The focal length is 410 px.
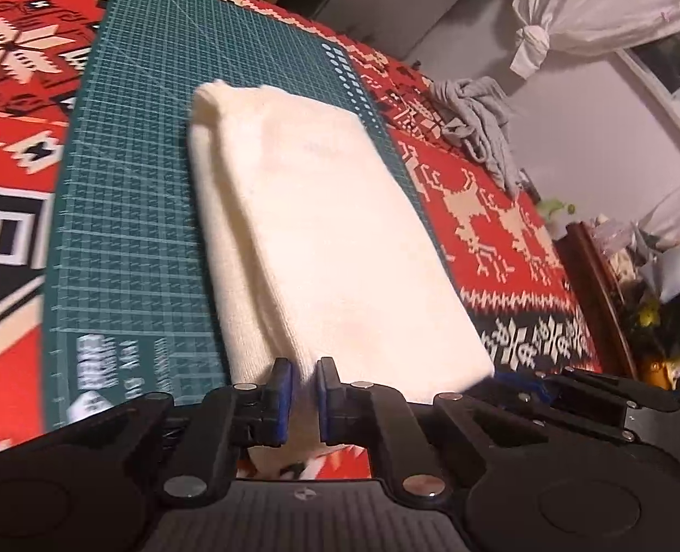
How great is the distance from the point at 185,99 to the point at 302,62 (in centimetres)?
18.2

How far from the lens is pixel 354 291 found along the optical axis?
7.45 inches

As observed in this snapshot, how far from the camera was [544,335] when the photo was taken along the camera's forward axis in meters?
0.410

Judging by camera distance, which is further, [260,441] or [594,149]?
[594,149]

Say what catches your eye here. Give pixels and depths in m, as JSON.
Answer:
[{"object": "cream garment", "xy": [328, 232], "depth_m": 0.197}, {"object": "green mat", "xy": [132, 199], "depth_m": 0.193}]

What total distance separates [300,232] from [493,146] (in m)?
0.458

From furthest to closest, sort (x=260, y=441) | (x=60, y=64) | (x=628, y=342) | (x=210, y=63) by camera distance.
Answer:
1. (x=628, y=342)
2. (x=210, y=63)
3. (x=60, y=64)
4. (x=260, y=441)

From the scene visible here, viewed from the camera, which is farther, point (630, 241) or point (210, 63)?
point (630, 241)

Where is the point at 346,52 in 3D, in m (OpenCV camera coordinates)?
(0.014, -0.297, 0.482)

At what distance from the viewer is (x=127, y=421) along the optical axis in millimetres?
76

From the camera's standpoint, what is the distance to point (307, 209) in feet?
0.646

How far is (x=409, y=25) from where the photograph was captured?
1.577m

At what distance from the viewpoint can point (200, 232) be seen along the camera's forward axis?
8.30 inches

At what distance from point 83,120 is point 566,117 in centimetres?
149.5

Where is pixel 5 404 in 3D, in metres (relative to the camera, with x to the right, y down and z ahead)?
(-0.130, 0.052, 0.113)

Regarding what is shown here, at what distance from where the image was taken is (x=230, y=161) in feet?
0.625

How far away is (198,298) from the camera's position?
192 mm

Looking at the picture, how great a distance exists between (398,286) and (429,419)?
12.0cm
